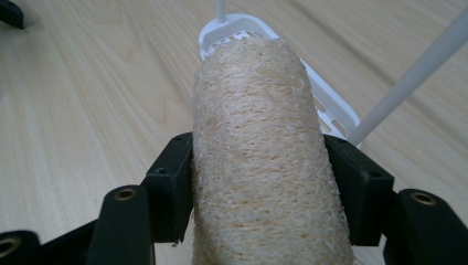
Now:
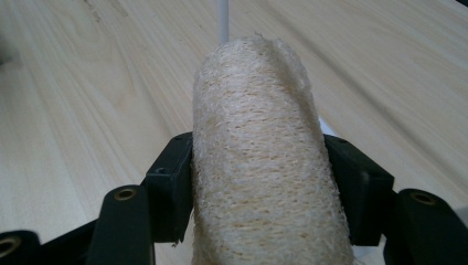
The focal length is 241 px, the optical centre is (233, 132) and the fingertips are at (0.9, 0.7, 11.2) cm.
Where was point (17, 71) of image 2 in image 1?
[39, 32]
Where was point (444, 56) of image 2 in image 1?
[425, 15]
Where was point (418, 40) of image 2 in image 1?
[402, 1]
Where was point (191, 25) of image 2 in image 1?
out of view
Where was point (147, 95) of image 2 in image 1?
[153, 50]
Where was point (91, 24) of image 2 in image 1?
out of view
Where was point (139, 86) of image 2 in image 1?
[146, 43]
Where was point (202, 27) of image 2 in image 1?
out of view
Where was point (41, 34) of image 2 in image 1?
[59, 3]
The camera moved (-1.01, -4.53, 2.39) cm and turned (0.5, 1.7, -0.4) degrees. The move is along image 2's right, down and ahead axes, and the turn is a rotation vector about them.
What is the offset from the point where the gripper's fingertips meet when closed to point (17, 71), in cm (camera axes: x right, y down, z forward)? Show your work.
Same point in image 1: (39, 32)
Lens distortion: small
With the camera's turn undone = (39, 32) rotated by (-0.5, -1.7, 0.4) degrees = (28, 31)
Disparity in y = 31 - 71 = -40 px
Pixels from centre = 31 - 132 = -101 px
Depth = (focal length * move down - pixels from centre * move ahead) / disparity = (241 * (-4.53) - (-101) * 2.39) / (-40) = (-1091.73 - (-241.39)) / (-40) = -850.34 / (-40) = 21.3 cm
Right of the camera ~ -19.4 cm
Down from the camera ~ -5.4 cm
Offset = (right, down, depth) - fingertips = (-19.4, -5.4, 21.3) - (0.9, 0.7, 11.2) = (-20.3, -6.1, 10.1) cm
Between the fingers? no
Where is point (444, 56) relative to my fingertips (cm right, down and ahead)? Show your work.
Same point in image 1: (425, 15)
Lens distortion: small
With the camera's turn undone = (425, 15) rotated by (-0.5, -1.7, 0.4) degrees = (414, 21)
Disparity in y = 21 - 56 = -35 px
Pixels from centre = 21 - 132 = -111 px
Depth = (focal length * move down - pixels from centre * move ahead) / disparity = (241 * (-4.53) - (-111) * 2.39) / (-35) = (-1091.73 - (-265.29)) / (-35) = -826.44 / (-35) = 23.6 cm
Right of the camera ~ 20.9 cm
Down from the camera ~ -7.5 cm
Offset = (right, down, depth) - fingertips = (20.9, -7.5, 23.6) - (0.9, 0.7, 11.2) = (20.0, -8.2, 12.4) cm
Between the fingers? no
